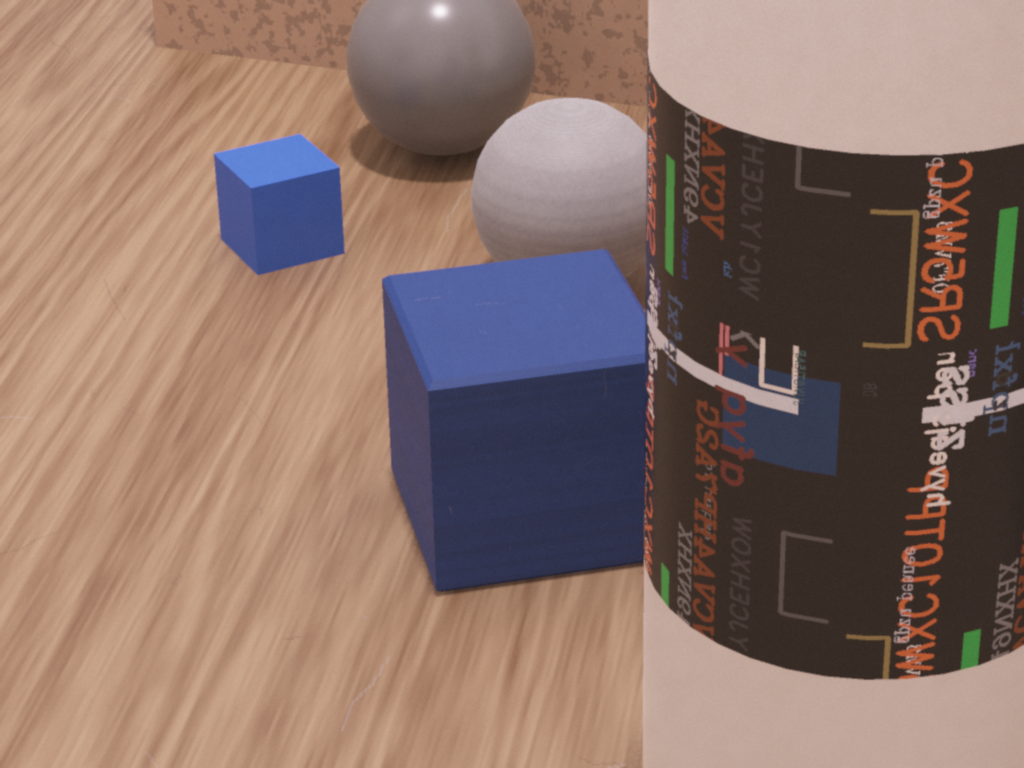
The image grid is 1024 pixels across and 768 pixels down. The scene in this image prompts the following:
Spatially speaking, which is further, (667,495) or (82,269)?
(82,269)

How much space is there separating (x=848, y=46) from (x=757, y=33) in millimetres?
11

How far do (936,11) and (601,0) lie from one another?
308 mm

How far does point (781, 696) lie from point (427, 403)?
0.301ft

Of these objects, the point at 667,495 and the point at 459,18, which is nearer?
the point at 667,495

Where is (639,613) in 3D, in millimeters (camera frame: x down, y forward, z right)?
(38, 412, 21)

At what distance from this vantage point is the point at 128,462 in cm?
45.7

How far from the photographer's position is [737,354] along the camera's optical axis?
0.312 metres

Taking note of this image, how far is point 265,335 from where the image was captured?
49.9cm

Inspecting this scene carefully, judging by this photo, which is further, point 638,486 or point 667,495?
point 638,486

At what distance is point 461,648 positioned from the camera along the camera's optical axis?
1.327 ft

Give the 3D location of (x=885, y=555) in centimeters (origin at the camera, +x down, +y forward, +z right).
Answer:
(2.2, 31.8, 4.7)

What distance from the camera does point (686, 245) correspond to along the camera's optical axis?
1.027ft

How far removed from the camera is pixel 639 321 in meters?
0.415

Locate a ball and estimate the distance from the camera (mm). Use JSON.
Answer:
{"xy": [440, 70], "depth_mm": 545}

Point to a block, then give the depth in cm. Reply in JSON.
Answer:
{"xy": [518, 416], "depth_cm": 40.4}

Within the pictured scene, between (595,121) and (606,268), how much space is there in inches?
2.67

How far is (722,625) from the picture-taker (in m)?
0.333

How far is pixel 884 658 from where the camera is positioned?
1.070 feet
